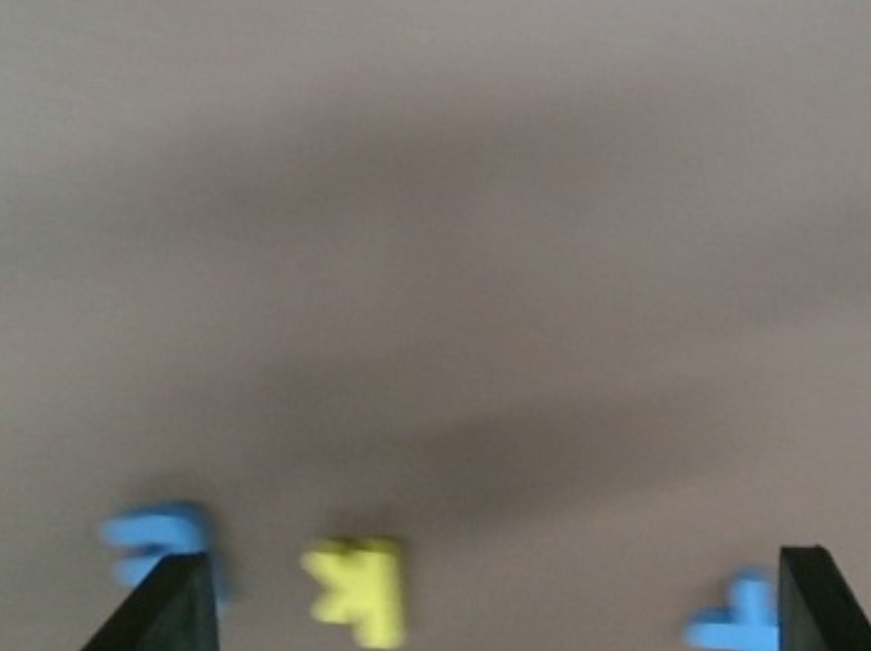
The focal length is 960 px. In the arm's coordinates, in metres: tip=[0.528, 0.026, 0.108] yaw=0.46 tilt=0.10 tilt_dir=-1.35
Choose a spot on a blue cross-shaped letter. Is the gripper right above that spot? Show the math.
Blue cross-shaped letter: at (741, 630)
Spot straight below the gripper: (530, 341)
Gap right in the image ≈ 0.062 m
Gap up in the image ≈ -0.091 m
Image right, in the arm's axes = (cos(yaw), sin(yaw)) = (cos(0.46), sin(0.46)) = (0.896, 0.444)
Image up, in the arm's axes = (-sin(yaw), cos(yaw)) = (-0.444, 0.896)
Move = gap right × image right + gap up × image up = 0.062 × (0.896, 0.444) + (-0.091) × (-0.444, 0.896) = (0.096, -0.054) m
New position = tip + move = (0.528, 0.026) + (0.096, -0.054) = (0.624, -0.028) m
Length of the move = √(0.096² + (-0.054)²) = 0.110 m
Lined up (within 0.02 m)? 0.110 ≥ 0.02, so no
